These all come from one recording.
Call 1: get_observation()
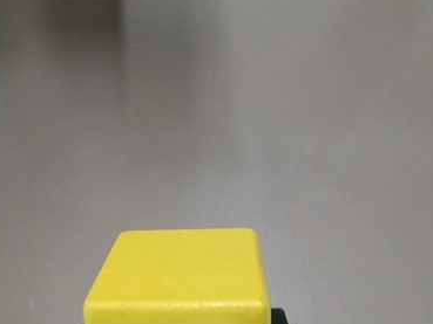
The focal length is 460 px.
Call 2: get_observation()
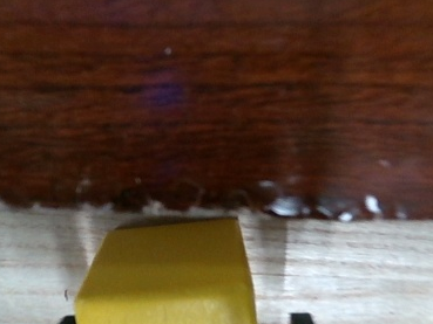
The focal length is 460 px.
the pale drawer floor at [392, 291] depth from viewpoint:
6.9 in.
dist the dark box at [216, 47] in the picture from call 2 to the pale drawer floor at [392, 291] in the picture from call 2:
5.7 in.
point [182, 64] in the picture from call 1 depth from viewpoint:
15.9 in.
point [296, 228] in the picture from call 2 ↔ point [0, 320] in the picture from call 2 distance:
4.6 in.
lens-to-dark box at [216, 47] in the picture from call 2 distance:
2.6 in.
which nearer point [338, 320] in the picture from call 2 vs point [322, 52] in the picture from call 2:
Point [322, 52] in the picture from call 2.
